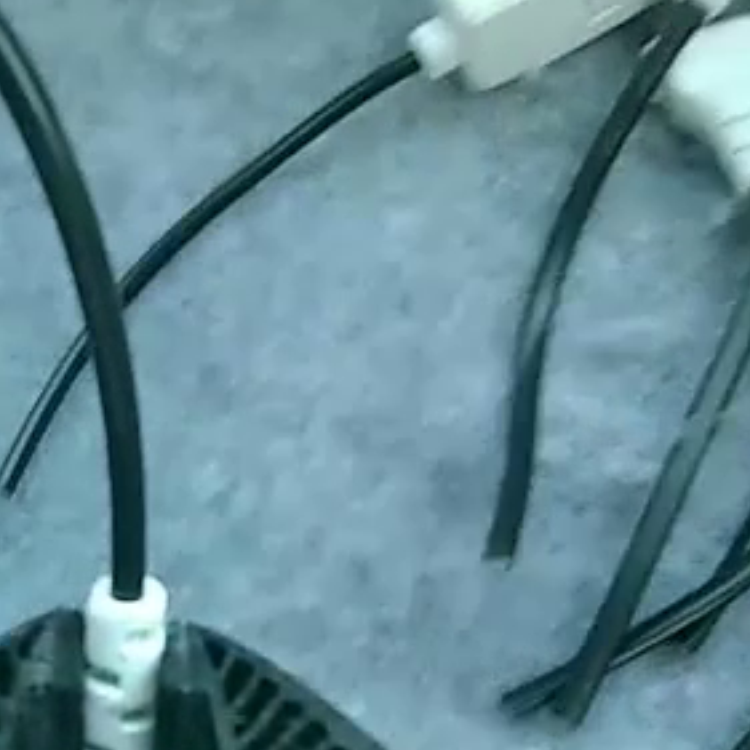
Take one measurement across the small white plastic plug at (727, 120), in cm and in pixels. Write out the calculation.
Actual span ≈ 3.4 cm
Endpoints: (713, 25), (739, 194)
Span in the image = √((739 − 713)² + (194 − 25)²) = 171 px
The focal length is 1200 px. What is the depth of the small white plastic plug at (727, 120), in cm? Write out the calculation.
Distance from the camera = focal length × actual span / span in the image = 1200 × 3.4 / 171 = 23.9 cm
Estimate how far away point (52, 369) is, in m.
0.253
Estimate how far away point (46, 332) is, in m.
0.256
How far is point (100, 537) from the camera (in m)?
0.237
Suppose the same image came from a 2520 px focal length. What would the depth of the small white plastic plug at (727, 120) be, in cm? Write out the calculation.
Distance from the camera = focal length × actual span / span in the image = 2520 × 3.4 / 171 = 50.1 cm
